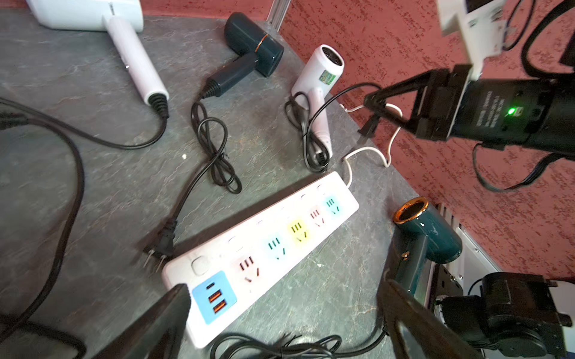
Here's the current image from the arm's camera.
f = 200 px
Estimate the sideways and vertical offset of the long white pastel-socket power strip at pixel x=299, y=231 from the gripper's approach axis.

right: 19 mm, then down: 100 mm

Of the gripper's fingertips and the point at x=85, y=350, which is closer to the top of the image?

the gripper's fingertips

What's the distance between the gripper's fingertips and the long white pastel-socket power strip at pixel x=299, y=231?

186 mm

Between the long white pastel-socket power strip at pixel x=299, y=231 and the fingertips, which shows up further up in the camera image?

the long white pastel-socket power strip at pixel x=299, y=231

